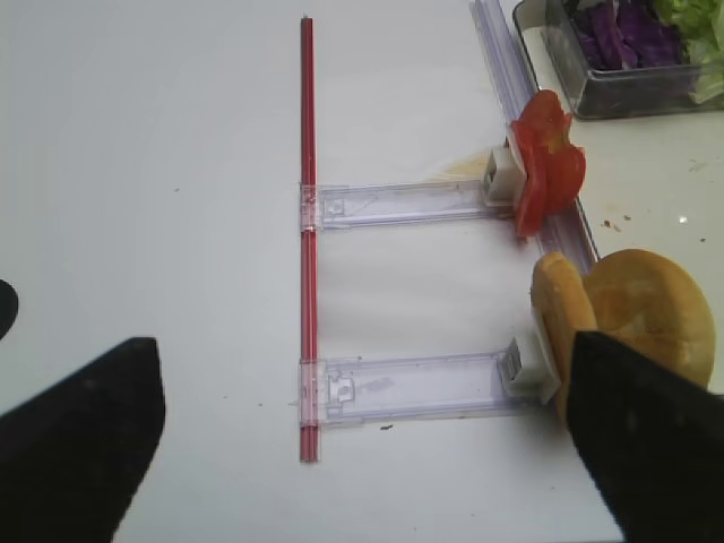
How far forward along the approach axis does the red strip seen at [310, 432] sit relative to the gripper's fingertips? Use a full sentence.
The forward distance from the fingertips along the approach axis to the red strip seen at [310, 432] is 15.7 centimeters.
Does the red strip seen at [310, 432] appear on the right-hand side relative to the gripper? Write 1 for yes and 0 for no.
0
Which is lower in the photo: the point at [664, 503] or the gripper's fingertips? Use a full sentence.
The point at [664, 503] is lower in the photo.
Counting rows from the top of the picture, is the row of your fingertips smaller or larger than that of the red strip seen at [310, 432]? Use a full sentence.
The row number is smaller for the fingertips.
